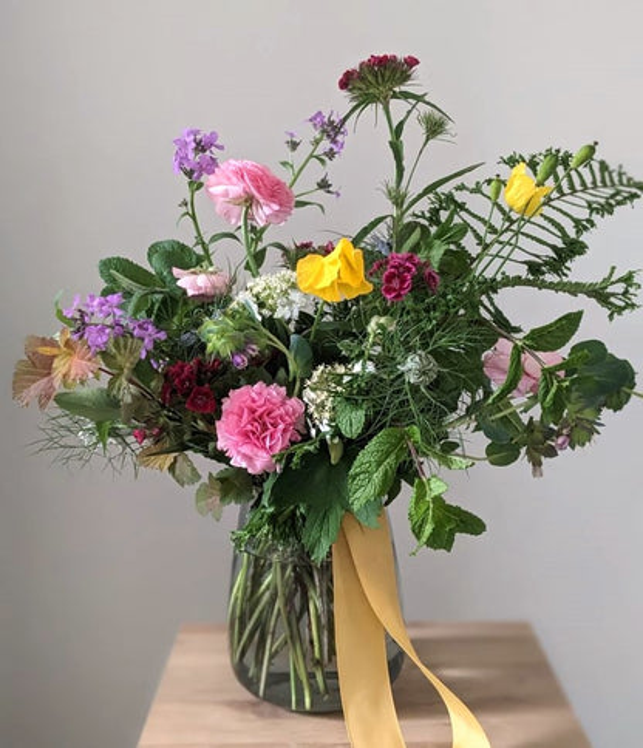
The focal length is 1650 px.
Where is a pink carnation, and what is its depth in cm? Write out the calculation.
Location: (258, 425)
Endpoints: (231, 462), (285, 388)
Size in pixels = √((285 - 231)² + (462 - 388)²) = 92 px
Actual size ≈ 7.7 cm
Depth = focal length × actual size / size in pixels = 1650 × 7.7 / 92 = 138.1 cm
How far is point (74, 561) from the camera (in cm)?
193.5
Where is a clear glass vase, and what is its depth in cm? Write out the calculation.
Location: (286, 629)
Endpoints: (241, 509), (319, 711)
Size in pixels = √((319 - 241)² + (711 - 509)²) = 217 px
Actual size ≈ 20.2 cm
Depth = focal length × actual size / size in pixels = 1650 × 20.2 / 217 = 153.6 cm
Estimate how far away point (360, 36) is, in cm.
182.4
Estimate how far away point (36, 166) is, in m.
1.84
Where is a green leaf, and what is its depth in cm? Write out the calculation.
Location: (376, 467)
Endpoints: (351, 507), (401, 428)
Size in pixels = √((401 - 351)² + (507 - 428)²) = 93 px
Actual size ≈ 7.6 cm
Depth = focal length × actual size / size in pixels = 1650 × 7.6 / 93 = 134.8 cm
